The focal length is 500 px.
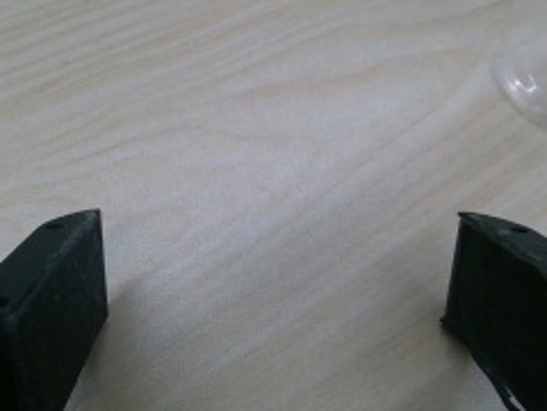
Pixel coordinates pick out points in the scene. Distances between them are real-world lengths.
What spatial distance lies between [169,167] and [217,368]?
0.05m

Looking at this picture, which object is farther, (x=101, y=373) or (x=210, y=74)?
(x=210, y=74)

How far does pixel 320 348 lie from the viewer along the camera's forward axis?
3.95 inches

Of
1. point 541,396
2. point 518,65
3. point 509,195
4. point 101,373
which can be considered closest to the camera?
point 541,396

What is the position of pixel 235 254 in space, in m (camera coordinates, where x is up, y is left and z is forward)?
(-0.011, 0.009, 0.110)

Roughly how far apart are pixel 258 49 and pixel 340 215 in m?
0.06

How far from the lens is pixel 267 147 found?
0.12 metres

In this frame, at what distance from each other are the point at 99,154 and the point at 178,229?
30 mm

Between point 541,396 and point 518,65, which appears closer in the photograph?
point 541,396

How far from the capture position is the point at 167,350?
9.8 cm

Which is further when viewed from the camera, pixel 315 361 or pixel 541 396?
pixel 315 361

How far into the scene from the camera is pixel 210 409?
0.09m

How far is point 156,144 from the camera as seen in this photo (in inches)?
4.86

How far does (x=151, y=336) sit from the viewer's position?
0.10 m

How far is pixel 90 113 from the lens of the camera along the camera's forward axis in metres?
0.13

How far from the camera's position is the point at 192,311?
0.336 feet

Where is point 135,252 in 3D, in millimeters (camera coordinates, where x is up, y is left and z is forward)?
(-10, 31, 108)

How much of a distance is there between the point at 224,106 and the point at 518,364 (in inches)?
3.52

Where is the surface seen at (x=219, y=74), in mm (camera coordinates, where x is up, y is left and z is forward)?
(36, 15, 137)

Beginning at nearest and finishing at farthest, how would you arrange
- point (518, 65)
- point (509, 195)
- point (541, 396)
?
point (541, 396) < point (509, 195) < point (518, 65)

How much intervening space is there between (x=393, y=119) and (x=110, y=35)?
84 millimetres

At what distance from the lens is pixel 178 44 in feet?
0.47

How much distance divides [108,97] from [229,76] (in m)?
0.03
